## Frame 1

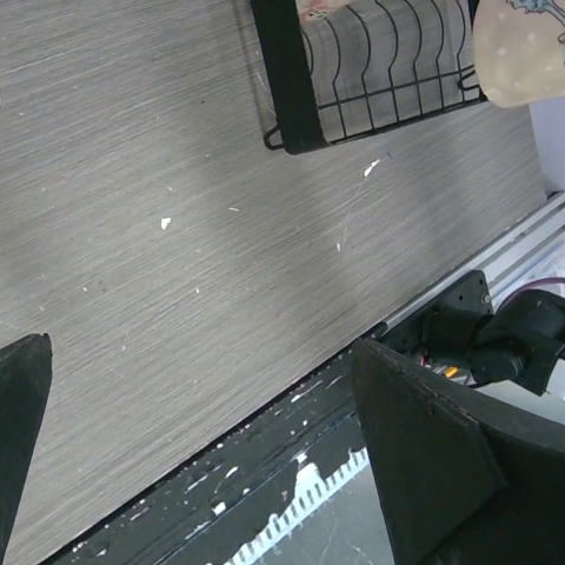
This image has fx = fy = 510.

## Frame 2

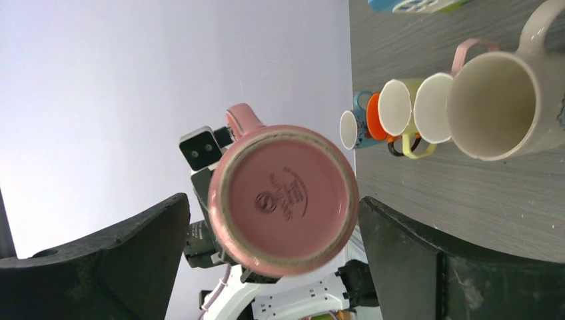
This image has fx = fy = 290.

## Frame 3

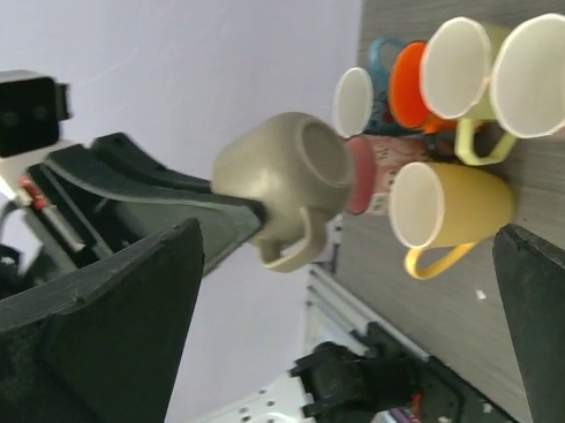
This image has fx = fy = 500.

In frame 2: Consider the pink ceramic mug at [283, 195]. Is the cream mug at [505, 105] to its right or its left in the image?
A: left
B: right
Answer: B
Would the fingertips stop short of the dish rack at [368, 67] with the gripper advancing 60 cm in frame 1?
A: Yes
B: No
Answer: B
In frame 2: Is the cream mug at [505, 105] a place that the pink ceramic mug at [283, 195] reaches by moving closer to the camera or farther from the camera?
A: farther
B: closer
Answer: A
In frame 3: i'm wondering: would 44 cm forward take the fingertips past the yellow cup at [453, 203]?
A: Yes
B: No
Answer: A
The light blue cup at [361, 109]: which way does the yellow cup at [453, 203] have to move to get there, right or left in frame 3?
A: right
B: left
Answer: B
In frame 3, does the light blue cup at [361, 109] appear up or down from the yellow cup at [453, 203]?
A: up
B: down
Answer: A
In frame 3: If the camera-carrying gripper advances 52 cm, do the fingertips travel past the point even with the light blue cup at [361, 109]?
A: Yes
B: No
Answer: A
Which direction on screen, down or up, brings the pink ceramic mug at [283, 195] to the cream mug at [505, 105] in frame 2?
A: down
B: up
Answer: B
